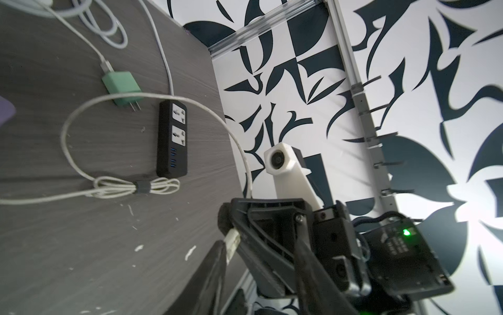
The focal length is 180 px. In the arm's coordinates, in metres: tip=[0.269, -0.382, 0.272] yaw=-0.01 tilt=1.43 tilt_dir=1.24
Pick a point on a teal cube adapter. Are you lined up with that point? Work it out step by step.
Teal cube adapter: at (119, 81)
Spot straight below the gripper: (19, 286)
Error right in the picture ≈ -0.063 m (measured parallel to the ground, though from here the point appears right of the landing spot)
Error up in the picture ≈ 0.245 m
Picture right, in the arm's axes = (cos(yaw), sin(yaw)) = (cos(-0.01), sin(-0.01)) = (1.000, -0.010)
Picture up, in the arm's axes = (-sin(yaw), cos(yaw)) = (0.010, 1.000)
Move = error right × picture right + error up × picture up = -0.063 × (1.000, -0.010) + 0.245 × (0.010, 1.000) = (-0.061, 0.246) m
Target = tip + move = (0.269, -0.382) + (-0.061, 0.246) = (0.208, -0.136) m
Distance to move = √((-0.061)² + 0.246²) = 0.253 m
Lined up (within 0.02 m)? 0.253 ≥ 0.02, so no
